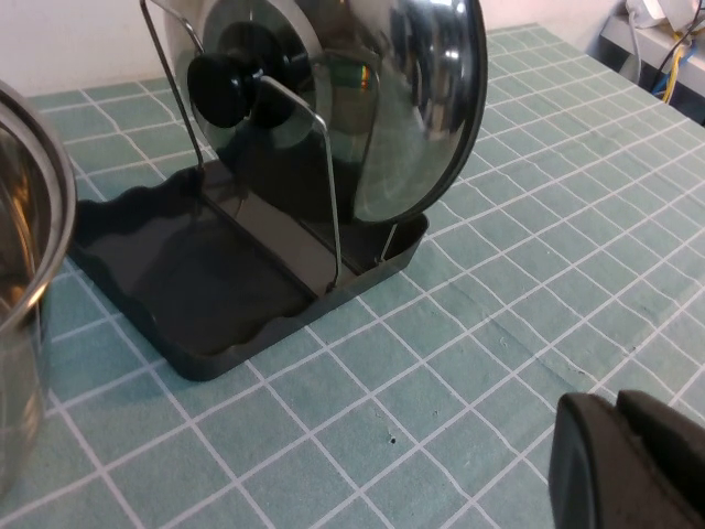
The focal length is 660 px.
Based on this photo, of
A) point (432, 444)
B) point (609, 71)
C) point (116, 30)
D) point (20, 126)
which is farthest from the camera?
point (609, 71)

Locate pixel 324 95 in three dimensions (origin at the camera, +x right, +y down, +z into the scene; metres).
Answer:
(-0.013, -0.096, 0.359)

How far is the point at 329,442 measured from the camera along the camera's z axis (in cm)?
38.7

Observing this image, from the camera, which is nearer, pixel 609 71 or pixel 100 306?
pixel 100 306

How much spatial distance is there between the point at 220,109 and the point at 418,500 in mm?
244

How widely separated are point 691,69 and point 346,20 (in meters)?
1.082

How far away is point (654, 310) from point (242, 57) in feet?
1.312

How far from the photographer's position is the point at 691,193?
2.472ft

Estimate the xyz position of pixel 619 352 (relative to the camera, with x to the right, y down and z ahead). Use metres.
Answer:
(0.207, 0.060, 0.510)

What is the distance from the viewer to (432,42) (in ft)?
1.051

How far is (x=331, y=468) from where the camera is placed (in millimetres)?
375

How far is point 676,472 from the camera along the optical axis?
90 mm

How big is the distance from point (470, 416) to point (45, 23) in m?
0.435

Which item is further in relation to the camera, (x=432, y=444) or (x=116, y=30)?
(x=116, y=30)

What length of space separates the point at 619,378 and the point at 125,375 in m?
0.342

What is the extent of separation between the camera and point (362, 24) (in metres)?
0.328

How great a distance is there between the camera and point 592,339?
0.513 metres

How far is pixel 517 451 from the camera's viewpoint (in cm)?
41.5

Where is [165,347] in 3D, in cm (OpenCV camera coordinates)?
(-10.6, 4.3, 38.7)

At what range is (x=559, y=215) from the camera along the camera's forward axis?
64.2cm

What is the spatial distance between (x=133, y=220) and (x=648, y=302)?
1.387ft

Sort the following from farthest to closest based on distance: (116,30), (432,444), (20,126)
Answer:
(116,30), (432,444), (20,126)

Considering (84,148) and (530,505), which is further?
(84,148)
